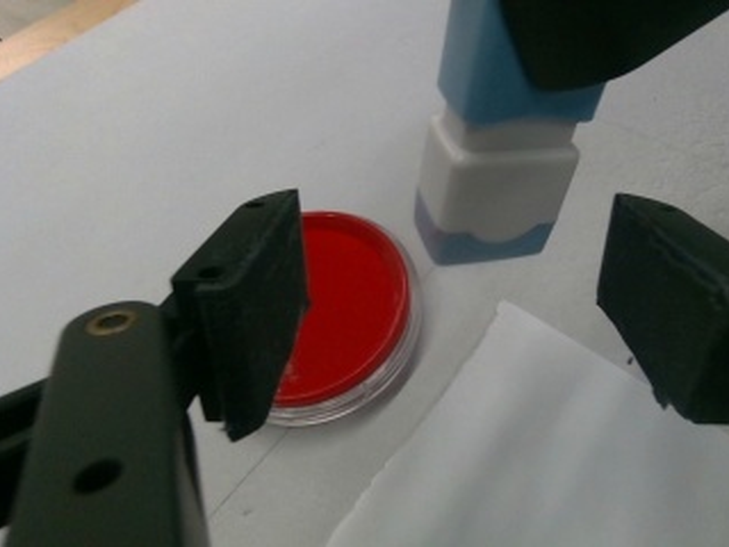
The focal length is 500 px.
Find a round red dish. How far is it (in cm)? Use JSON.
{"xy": [349, 297], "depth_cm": 17.2}
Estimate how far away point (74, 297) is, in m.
0.200
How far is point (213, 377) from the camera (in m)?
0.074
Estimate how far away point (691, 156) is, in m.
0.209
